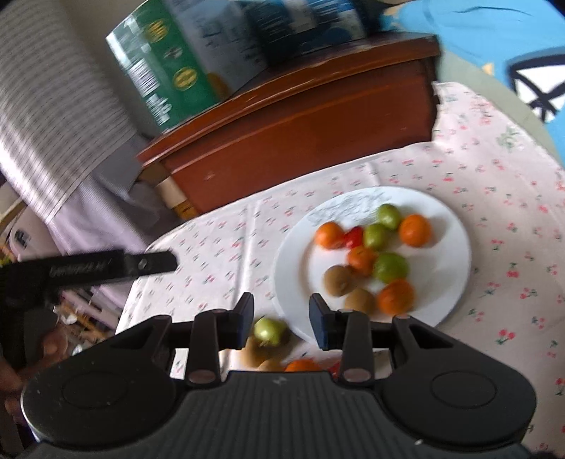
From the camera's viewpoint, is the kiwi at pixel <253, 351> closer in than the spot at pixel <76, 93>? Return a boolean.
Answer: true
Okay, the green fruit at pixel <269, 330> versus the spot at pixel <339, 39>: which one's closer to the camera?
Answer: green fruit at pixel <269, 330>
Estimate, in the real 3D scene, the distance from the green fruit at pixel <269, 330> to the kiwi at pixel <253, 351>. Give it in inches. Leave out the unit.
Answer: 1.0
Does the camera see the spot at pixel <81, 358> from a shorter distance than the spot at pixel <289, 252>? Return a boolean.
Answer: true
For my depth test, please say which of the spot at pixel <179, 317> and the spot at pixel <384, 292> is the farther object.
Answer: spot at pixel <179, 317>
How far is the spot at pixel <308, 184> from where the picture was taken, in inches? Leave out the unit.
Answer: 15.8
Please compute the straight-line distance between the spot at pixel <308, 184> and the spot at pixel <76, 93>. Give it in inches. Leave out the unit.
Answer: 24.0
